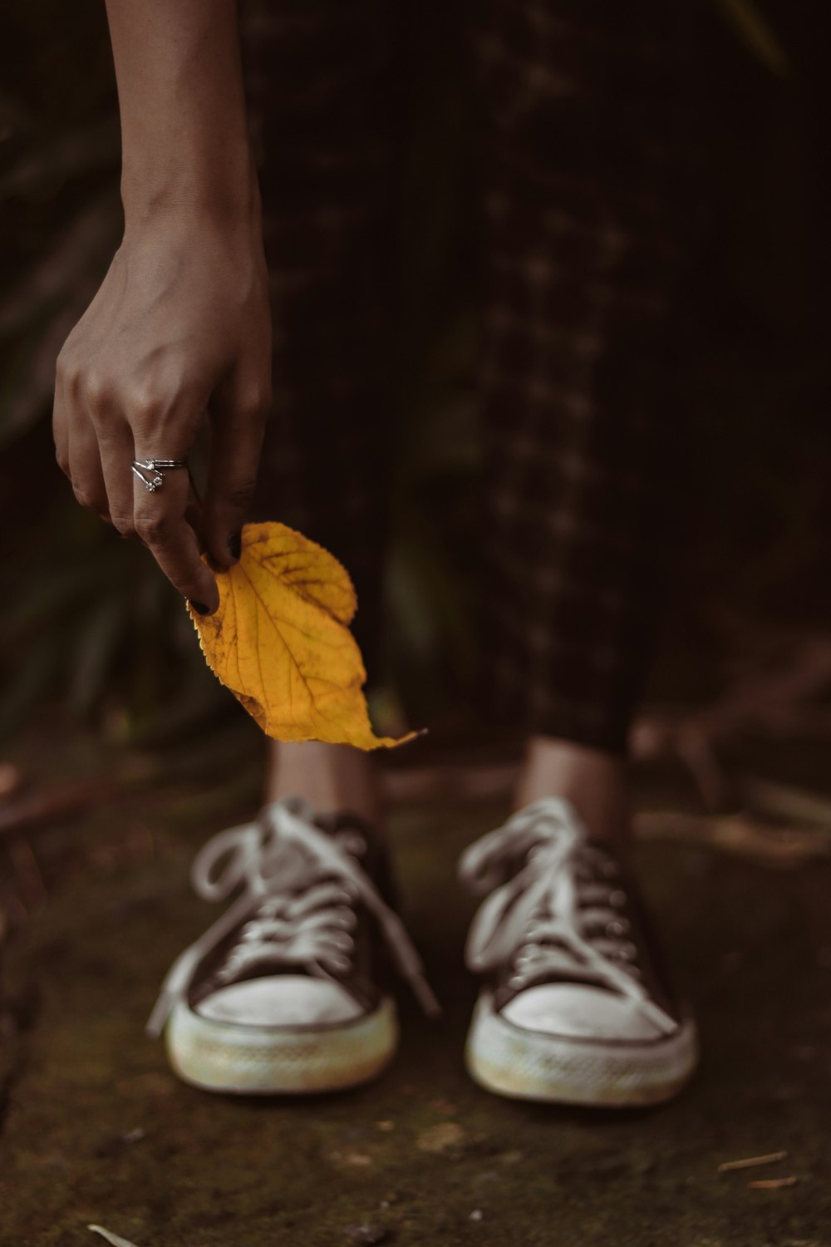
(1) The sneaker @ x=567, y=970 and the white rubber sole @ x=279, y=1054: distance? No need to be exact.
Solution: roughly 14 centimetres
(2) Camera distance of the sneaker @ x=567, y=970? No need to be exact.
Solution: roughly 79 centimetres
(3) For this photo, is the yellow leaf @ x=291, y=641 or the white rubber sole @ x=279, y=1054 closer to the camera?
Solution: the yellow leaf
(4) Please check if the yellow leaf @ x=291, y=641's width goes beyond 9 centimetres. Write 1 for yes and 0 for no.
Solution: 0
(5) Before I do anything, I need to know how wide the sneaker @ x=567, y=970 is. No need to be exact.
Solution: roughly 8 centimetres
